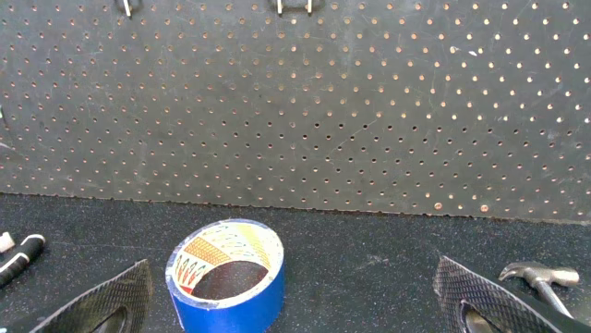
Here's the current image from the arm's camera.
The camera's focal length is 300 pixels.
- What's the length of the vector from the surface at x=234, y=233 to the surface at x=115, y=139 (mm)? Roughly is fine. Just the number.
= 198
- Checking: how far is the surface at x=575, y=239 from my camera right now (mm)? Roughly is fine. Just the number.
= 312
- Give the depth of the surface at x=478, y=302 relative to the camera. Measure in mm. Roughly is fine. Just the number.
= 76
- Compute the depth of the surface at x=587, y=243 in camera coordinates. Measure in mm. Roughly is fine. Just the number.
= 307
